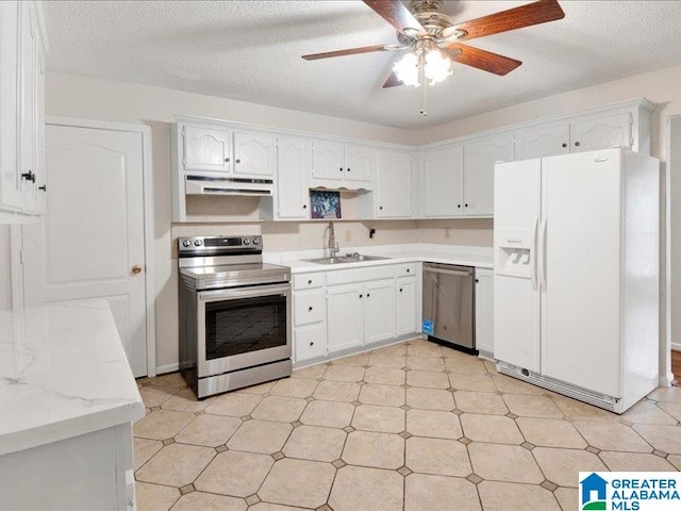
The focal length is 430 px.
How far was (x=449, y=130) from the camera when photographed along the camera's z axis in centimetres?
474

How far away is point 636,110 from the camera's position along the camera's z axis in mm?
3084

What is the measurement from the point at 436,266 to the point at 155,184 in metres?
2.67

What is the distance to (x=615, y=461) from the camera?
2229 mm

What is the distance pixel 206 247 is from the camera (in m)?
3.63

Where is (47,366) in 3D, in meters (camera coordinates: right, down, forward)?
(-0.84, 0.32, 1.22)

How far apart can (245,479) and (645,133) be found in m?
3.54

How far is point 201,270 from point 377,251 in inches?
85.1

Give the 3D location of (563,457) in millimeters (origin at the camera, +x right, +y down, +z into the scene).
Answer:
(1190, 1076, 2287)

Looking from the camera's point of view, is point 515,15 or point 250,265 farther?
point 250,265

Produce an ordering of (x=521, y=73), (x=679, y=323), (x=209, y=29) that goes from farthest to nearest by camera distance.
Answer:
(x=679, y=323) → (x=521, y=73) → (x=209, y=29)

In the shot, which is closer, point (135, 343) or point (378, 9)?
point (378, 9)

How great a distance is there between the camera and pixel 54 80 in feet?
10.1

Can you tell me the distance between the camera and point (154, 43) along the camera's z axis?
2623 mm

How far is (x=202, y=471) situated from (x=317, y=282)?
1816mm

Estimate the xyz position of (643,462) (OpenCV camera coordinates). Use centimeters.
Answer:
(156, 107, 221)

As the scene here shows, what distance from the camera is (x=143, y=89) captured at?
3387mm

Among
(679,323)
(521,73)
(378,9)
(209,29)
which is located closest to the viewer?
(378,9)

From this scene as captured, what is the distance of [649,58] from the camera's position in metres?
2.94

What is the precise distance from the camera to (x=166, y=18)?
232cm

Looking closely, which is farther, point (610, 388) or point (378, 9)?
point (610, 388)

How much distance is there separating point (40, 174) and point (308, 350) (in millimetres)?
2373

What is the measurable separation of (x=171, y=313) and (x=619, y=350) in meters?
3.31
